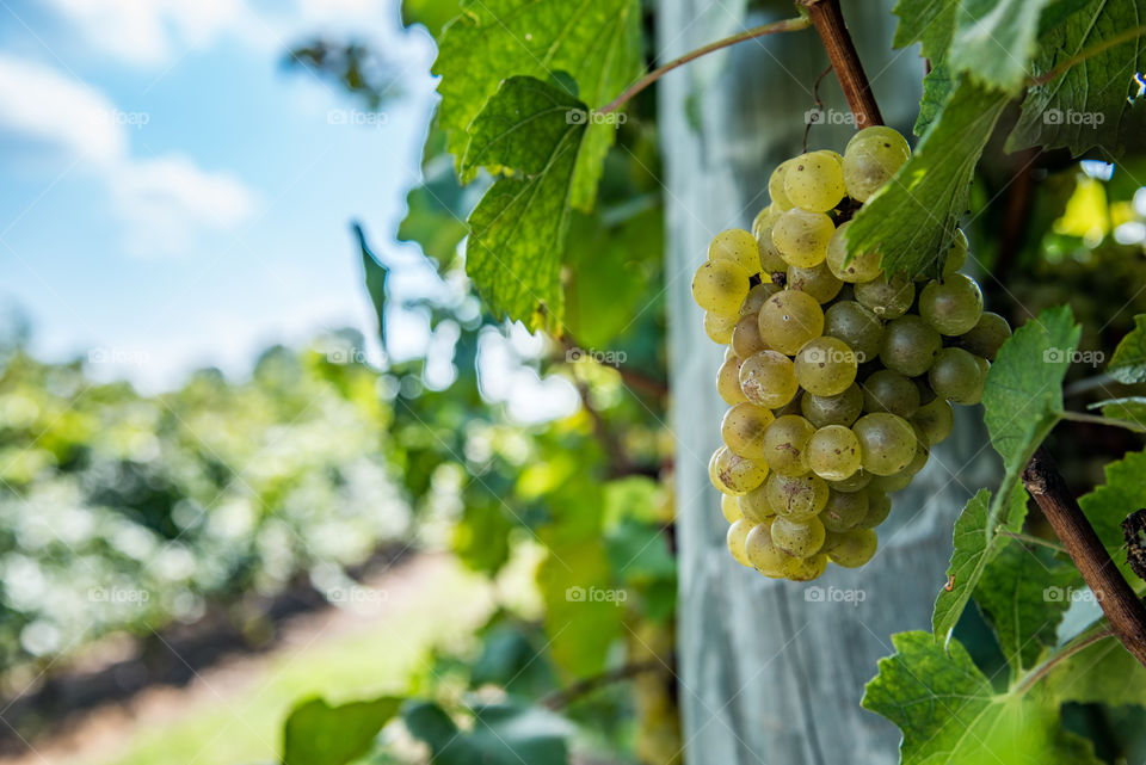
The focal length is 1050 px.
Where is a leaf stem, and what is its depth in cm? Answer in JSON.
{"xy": [702, 51], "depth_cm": 27.0}
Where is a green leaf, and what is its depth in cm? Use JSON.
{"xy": [523, 199], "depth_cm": 29.6}
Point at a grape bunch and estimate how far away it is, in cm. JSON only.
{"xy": [832, 363], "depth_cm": 22.7}
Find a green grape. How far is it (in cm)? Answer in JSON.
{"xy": [952, 304], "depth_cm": 22.7}
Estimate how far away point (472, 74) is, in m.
0.333
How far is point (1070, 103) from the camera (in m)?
0.247
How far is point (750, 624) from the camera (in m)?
0.372
